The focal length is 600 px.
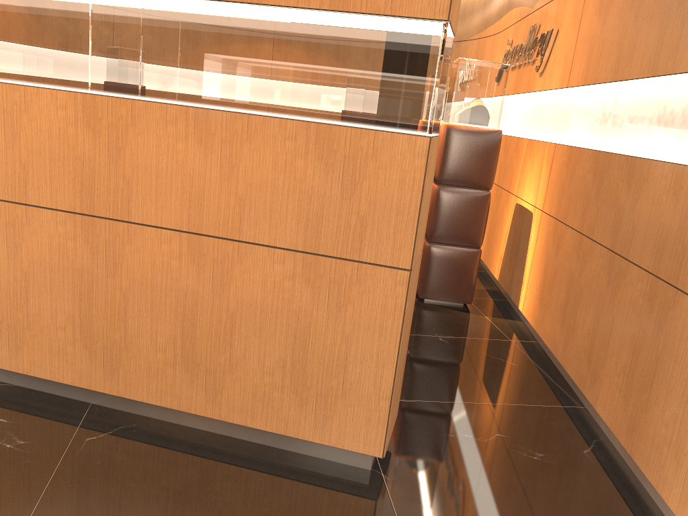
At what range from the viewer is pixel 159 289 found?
8.50 ft

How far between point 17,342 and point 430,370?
2290mm

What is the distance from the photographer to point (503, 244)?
563 centimetres

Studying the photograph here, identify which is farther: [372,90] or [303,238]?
[303,238]

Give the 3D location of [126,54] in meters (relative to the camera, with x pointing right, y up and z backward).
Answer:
(-0.88, 0.82, -2.40)

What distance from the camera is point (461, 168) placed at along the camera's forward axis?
478 cm

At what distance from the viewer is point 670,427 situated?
248 cm

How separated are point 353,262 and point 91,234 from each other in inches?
46.3

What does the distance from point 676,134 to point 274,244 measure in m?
1.91

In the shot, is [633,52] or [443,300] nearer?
[633,52]

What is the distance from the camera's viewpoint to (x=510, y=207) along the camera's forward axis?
5.53 m

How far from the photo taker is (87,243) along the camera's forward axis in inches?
103

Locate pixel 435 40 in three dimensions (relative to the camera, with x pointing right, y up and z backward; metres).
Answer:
(0.33, 0.78, -2.13)

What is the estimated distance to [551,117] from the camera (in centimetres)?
464

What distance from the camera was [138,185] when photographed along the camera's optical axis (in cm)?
251

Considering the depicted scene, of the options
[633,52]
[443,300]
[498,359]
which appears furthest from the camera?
[443,300]

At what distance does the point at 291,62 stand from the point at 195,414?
162 centimetres

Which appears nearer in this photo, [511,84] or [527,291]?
[527,291]

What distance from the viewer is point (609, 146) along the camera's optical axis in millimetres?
3484

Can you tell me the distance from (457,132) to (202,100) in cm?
279

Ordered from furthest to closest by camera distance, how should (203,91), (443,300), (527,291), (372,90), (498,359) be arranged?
(443,300)
(527,291)
(498,359)
(203,91)
(372,90)

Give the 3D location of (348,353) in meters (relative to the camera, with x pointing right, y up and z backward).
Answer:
(0.02, -0.39, -2.45)

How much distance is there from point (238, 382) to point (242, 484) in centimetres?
42
